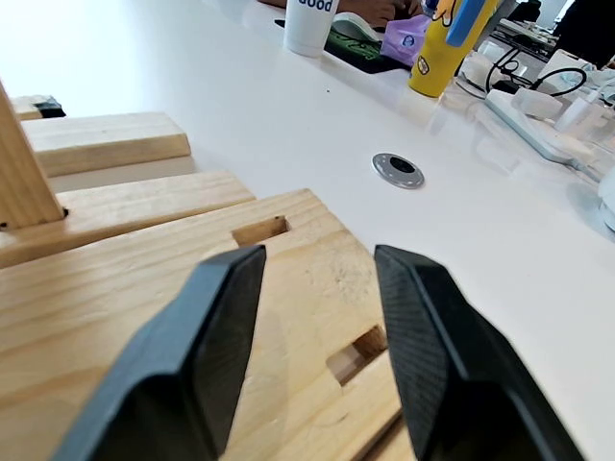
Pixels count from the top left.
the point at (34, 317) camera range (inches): 4.1
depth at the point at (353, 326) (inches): 5.5
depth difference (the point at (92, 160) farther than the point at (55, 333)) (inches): 3.3
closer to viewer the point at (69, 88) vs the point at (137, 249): point at (137, 249)
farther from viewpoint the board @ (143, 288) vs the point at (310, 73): point at (310, 73)
